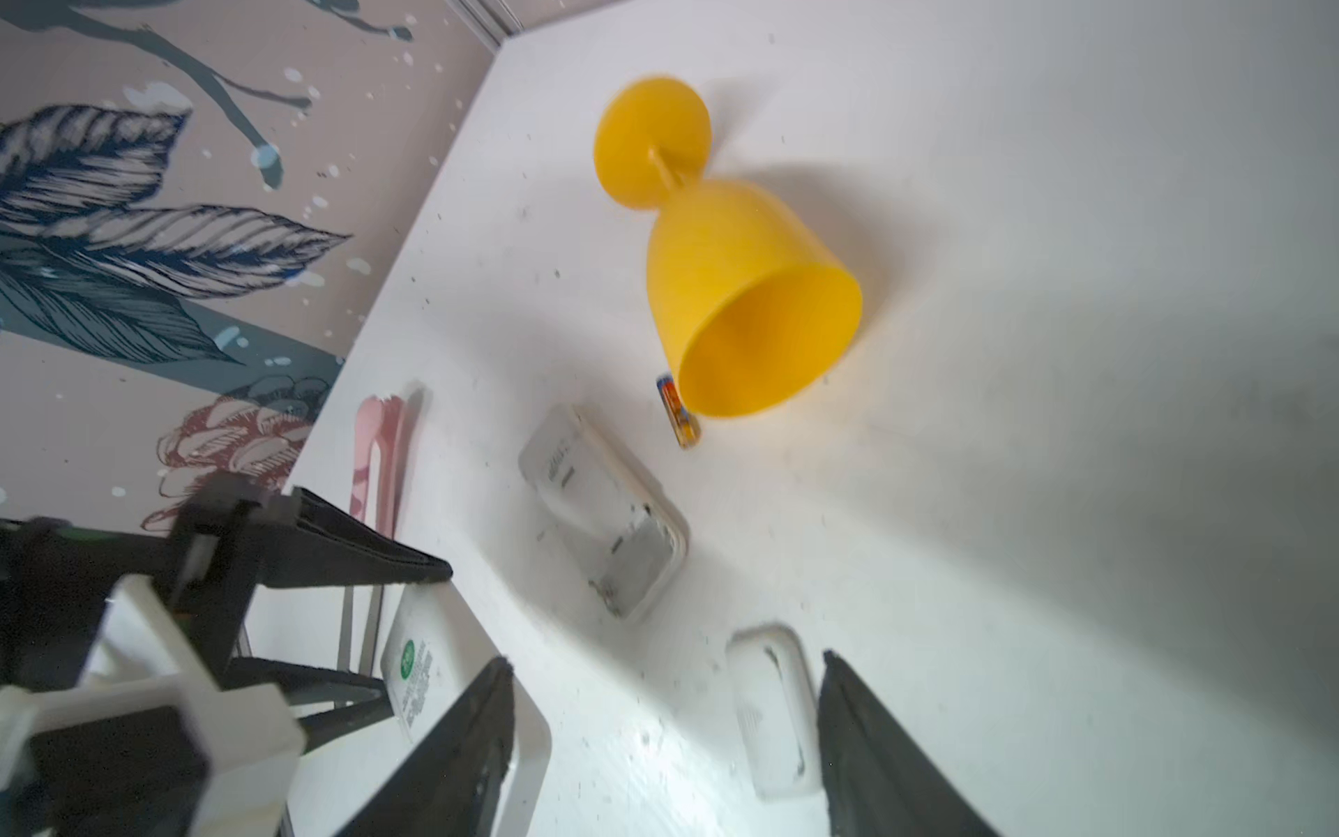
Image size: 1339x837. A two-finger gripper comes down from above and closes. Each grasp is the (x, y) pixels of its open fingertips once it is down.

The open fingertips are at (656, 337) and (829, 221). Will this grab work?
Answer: Yes

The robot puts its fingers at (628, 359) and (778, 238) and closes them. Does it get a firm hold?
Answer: No

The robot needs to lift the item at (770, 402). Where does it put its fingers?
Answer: [[652, 342], [803, 193]]

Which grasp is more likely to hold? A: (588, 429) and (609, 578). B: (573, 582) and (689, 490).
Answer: B

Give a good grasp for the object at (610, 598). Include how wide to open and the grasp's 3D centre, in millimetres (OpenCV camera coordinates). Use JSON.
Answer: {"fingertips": [[555, 559], [641, 434]], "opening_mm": 87, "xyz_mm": [-41, 47, 276]}

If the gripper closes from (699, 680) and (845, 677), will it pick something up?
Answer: Yes

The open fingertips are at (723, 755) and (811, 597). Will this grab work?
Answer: No

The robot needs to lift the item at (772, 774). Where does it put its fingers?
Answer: [[723, 721], [835, 700]]

